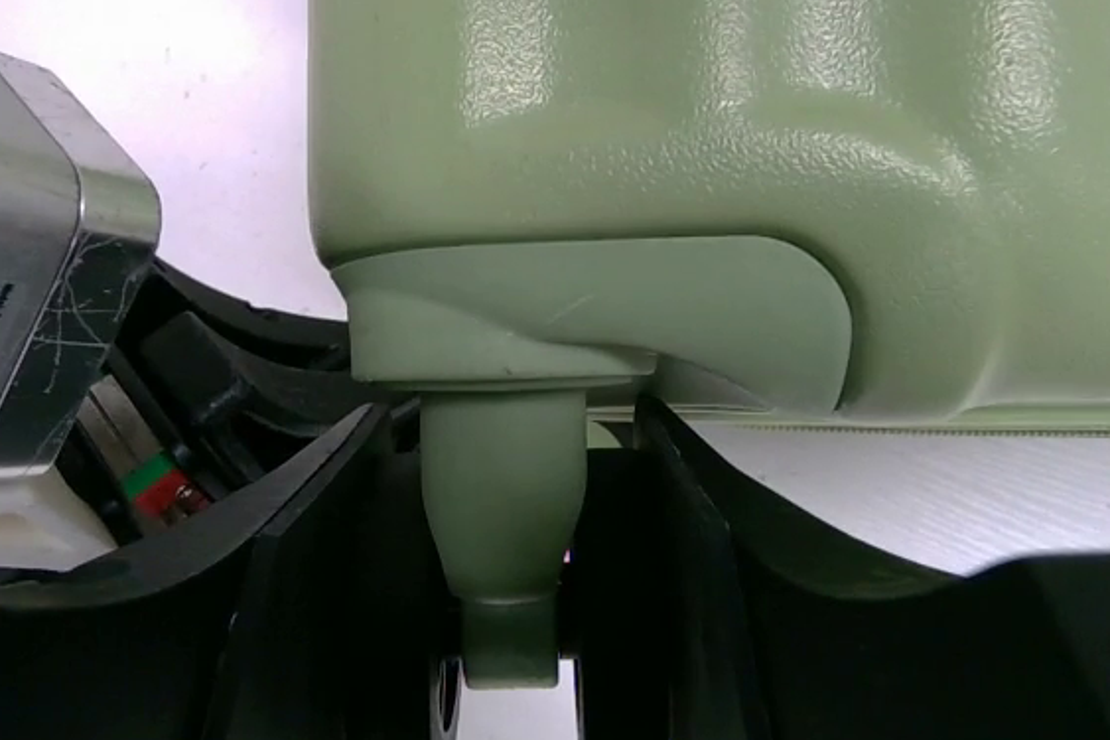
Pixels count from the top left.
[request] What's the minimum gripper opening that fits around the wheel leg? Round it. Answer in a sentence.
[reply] The breadth of the wheel leg is about 2 cm.
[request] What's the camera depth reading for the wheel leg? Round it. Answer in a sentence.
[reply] The camera is separated from the wheel leg by 10 cm.
